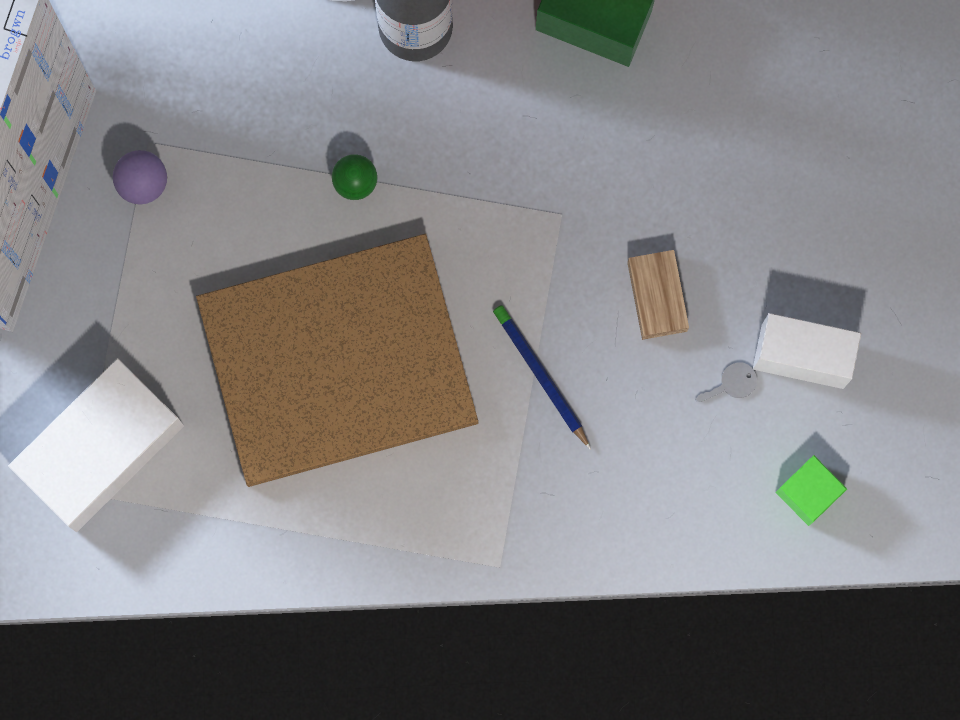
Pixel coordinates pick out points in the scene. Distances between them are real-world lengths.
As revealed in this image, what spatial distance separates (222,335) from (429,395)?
0.169m

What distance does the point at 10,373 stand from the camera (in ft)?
7.843

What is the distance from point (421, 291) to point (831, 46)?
0.387 metres

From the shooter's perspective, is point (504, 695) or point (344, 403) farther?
point (504, 695)

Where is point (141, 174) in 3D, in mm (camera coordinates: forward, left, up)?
(2370, 265, 145)

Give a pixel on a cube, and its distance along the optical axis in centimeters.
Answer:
(811, 490), 234.2 centimeters

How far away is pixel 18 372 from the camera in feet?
7.843

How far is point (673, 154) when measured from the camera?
2.418 m

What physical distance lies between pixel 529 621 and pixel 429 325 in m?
0.942

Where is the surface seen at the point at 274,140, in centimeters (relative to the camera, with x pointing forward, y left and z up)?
(241.9, 16.4, 17.5)

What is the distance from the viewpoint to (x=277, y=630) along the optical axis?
10.687 feet

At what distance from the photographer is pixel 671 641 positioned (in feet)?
10.687

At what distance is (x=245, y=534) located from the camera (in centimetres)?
237.3

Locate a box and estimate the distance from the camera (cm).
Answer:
[96, 445], 233.0 cm

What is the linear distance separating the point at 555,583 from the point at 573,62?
16.45 inches

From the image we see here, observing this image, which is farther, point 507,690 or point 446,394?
point 507,690

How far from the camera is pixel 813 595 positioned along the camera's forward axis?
10.712ft

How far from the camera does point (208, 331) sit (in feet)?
7.787
